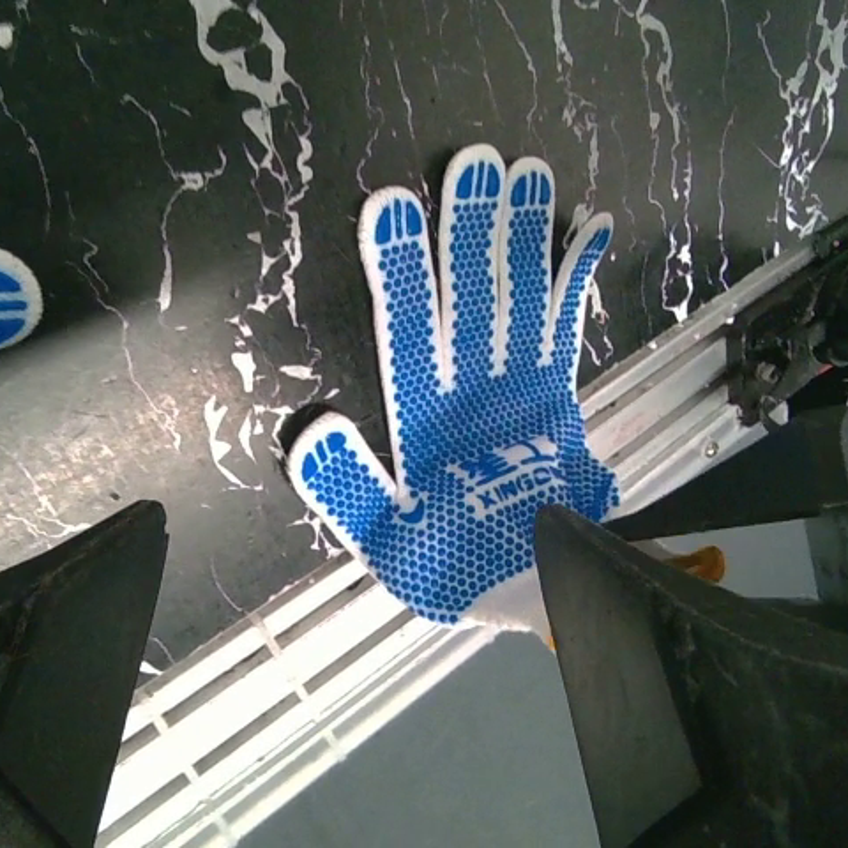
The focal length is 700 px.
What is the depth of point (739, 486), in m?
0.182
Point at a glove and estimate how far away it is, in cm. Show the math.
Pixel: (477, 366)
Edge pixels: (412, 608), (548, 166)
Apparent size = sqrt((548 - 412)**2 + (608 - 166)**2) = 462 px
Real size ~ 17.9 cm
Depth = focal length * real size / apparent size = 700 * 17.9 / 462 = 27.1 cm
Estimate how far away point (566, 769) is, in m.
0.409
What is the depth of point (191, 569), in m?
0.242
